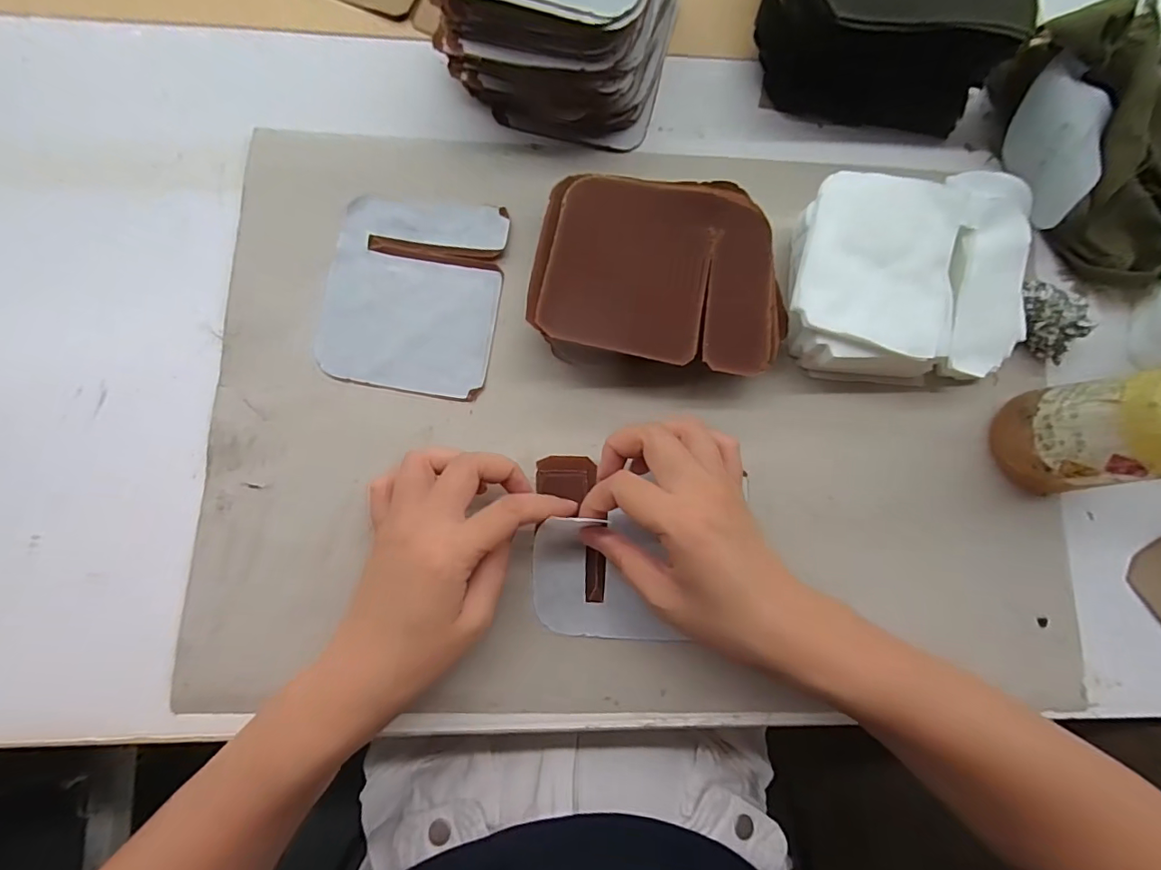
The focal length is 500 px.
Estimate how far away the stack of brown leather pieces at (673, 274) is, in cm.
31.8
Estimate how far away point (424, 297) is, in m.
0.325
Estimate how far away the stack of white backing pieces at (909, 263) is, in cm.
32.2
